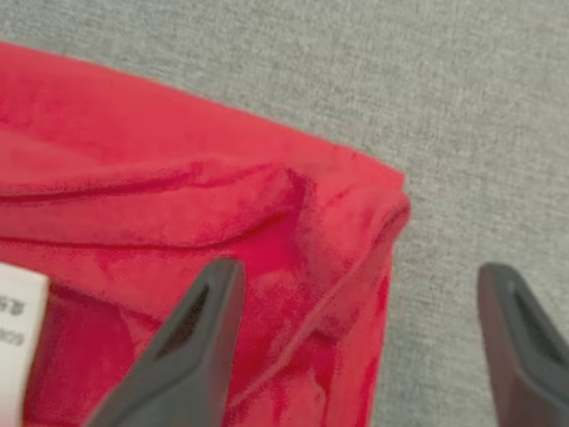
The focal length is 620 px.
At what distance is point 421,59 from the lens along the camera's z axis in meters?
0.166

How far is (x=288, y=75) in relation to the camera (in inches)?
6.27

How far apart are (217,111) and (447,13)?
0.081 meters

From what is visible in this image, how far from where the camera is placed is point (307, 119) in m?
0.154

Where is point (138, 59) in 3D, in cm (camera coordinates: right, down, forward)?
(-3.5, -3.7, 15.6)

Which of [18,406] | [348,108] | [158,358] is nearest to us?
[158,358]

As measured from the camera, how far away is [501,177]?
0.503 feet

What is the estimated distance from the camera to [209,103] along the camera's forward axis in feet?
0.446

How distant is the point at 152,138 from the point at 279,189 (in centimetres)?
2.8

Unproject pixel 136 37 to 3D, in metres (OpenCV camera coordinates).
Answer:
(-0.036, -0.043, 0.159)

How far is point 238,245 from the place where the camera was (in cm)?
12.5

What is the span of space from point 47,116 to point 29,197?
0.018m

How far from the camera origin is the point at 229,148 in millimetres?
132

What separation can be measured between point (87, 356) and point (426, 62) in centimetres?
11.2

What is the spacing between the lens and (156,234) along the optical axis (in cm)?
12.3

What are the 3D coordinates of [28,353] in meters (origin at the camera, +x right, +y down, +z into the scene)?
(-0.043, 0.024, 0.108)

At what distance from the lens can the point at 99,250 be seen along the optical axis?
0.124m

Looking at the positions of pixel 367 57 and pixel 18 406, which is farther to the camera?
pixel 367 57

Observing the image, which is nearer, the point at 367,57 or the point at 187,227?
the point at 187,227

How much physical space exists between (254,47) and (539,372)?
114 millimetres

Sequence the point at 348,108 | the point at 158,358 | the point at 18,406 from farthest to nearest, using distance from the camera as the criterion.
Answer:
the point at 348,108, the point at 18,406, the point at 158,358
